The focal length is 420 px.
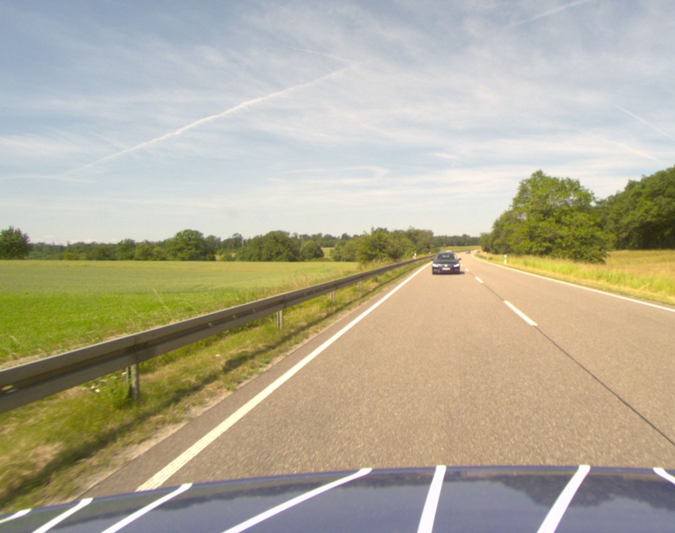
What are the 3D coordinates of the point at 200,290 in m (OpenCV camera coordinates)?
(-12.08, 2.28, 45.06)

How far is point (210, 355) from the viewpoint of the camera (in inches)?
342

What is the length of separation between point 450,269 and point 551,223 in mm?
32050

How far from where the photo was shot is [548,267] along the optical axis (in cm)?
2978

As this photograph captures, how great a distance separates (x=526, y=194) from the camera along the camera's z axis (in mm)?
58187

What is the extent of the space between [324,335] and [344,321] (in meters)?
1.76

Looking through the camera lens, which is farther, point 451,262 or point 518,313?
point 451,262

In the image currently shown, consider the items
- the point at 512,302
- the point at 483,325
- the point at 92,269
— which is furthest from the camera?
the point at 92,269

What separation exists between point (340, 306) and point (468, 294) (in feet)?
16.1

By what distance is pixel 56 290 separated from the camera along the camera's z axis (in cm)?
4937

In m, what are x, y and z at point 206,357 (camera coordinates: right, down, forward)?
(-2.18, 1.63, 8.56)

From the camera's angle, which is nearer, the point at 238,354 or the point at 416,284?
the point at 238,354

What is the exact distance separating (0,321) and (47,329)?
615 centimetres

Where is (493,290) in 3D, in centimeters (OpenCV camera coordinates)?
(622, 99, 1572)

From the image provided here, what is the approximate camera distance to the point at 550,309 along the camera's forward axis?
10.5 m

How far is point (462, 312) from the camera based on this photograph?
10.8 metres

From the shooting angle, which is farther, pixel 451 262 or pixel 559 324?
pixel 451 262

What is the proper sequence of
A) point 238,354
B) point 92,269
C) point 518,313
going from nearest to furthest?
point 238,354, point 518,313, point 92,269

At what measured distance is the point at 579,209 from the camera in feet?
180

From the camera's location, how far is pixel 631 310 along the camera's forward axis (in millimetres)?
9619

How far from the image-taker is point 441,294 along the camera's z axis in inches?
612

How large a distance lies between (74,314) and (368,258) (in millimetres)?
31366

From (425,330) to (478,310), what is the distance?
9.59 ft
